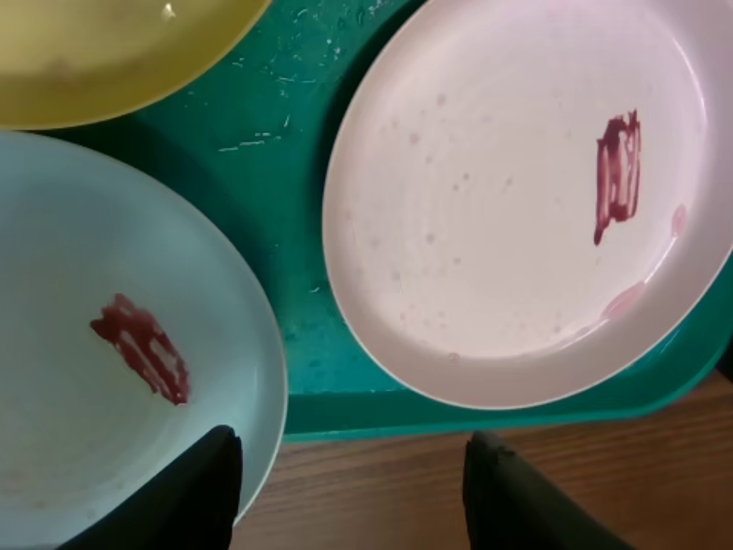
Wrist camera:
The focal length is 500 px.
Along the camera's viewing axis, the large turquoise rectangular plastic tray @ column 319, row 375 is 22.6cm out.
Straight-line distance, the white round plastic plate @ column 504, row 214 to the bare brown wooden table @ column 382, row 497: 16.5cm.
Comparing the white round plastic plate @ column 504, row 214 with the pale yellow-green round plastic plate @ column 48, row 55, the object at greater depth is the white round plastic plate.
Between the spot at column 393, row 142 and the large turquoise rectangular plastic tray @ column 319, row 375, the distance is 10.8cm.
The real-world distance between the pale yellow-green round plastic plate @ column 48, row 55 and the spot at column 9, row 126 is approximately 2.6cm.
